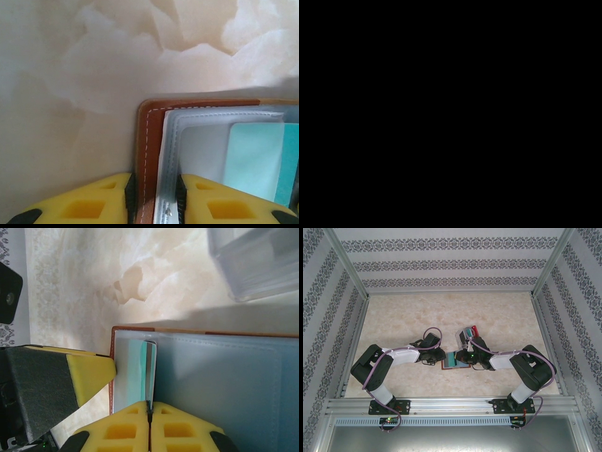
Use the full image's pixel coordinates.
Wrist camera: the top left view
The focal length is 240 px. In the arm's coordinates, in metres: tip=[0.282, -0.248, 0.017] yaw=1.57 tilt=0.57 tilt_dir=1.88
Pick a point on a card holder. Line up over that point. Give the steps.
Card holder: at (148, 131)
Where the gripper would land: (156, 185)
Error right in the picture ≈ -0.003 m
Error up in the picture ≈ 0.023 m
Picture right, in the arm's axes = (cos(yaw), sin(yaw)) = (cos(1.57), sin(1.57)) = (0.001, 1.000)
Picture up, in the arm's axes = (-sin(yaw), cos(yaw)) = (-1.000, 0.001)
Move = error right * picture right + error up * picture up = -0.003 * (0.001, 1.000) + 0.023 * (-1.000, 0.001) = (-0.023, -0.003) m
Goal = tip + move = (0.282, -0.248) + (-0.023, -0.003) = (0.259, -0.251) m
Distance to move = sqrt((-0.023)^2 + (-0.003)^2) = 0.023 m
Lined up already (within 0.02 m)? 0.023 >= 0.02, so no
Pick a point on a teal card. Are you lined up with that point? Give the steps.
Teal card: at (257, 156)
Where the gripper would land: (156, 185)
Error right in the picture ≈ 0.048 m
Error up in the picture ≈ 0.003 m
Picture right, in the arm's axes = (cos(yaw), sin(yaw)) = (cos(1.57), sin(1.57)) = (0.001, 1.000)
Picture up, in the arm's axes = (-sin(yaw), cos(yaw)) = (-1.000, 0.001)
Move = error right * picture right + error up * picture up = 0.048 * (0.001, 1.000) + 0.003 * (-1.000, 0.001) = (-0.003, 0.048) m
Goal = tip + move = (0.282, -0.248) + (-0.003, 0.048) = (0.279, -0.200) m
Distance to move = sqrt((-0.003)^2 + 0.048^2) = 0.048 m
Lined up (within 0.02 m)? 0.048 >= 0.02, so no
